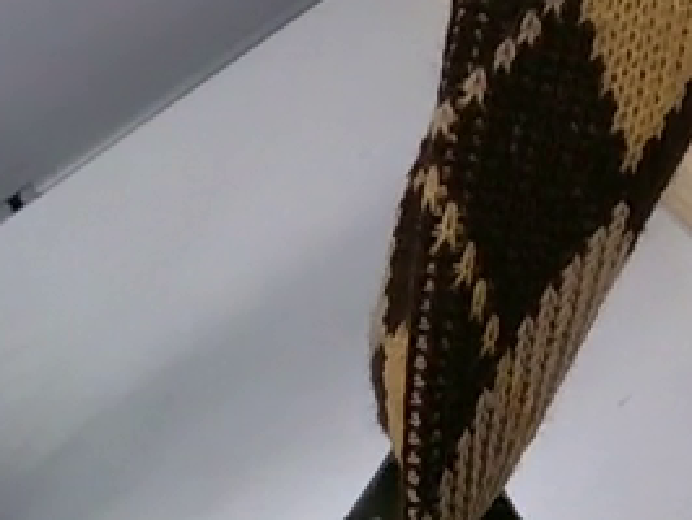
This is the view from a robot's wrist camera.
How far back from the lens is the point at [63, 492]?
51.0 cm
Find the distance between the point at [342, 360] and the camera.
49.4 cm
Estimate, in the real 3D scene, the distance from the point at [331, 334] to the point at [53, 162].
31.1 cm
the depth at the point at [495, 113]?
9.2 cm
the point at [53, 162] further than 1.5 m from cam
no
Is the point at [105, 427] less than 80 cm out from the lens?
yes
